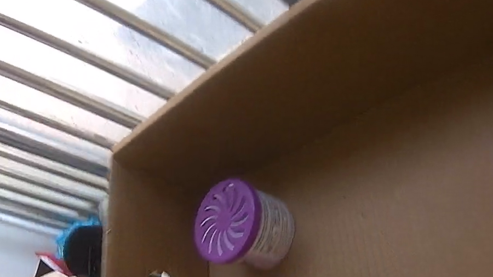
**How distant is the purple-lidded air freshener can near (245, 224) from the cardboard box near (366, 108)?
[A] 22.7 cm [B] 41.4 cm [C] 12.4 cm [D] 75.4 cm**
[C]

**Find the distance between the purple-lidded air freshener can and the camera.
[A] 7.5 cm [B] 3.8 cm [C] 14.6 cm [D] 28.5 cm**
[D]

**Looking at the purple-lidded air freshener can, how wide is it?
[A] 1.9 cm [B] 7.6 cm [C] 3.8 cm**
[B]

